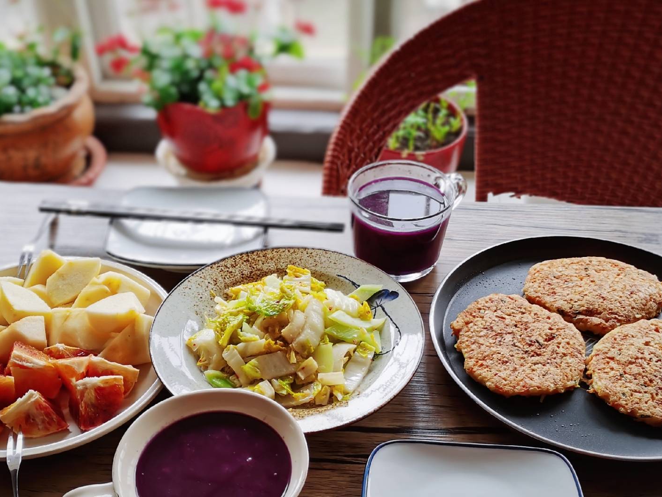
farther item, the terracotta flower pot at pixel (24, 135) vs the pair of chopsticks at pixel (180, 215): The terracotta flower pot
farther from viewpoint pixel (578, 378) vs pixel (308, 12): Pixel (308, 12)
the golden brown patty at pixel (596, 291) to the speckled ceramic bowl at pixel (325, 270) dist: 18.7 cm
depth at the golden brown patty at pixel (596, 291): 62.1 cm
pixel (282, 7) compared to the speckled ceramic bowl at pixel (325, 270), nearer: The speckled ceramic bowl at pixel (325, 270)
the white ceramic saucer at pixel (185, 235) z distance from camera: 73.7 cm
pixel (625, 147) depth (from camera): 86.0 cm
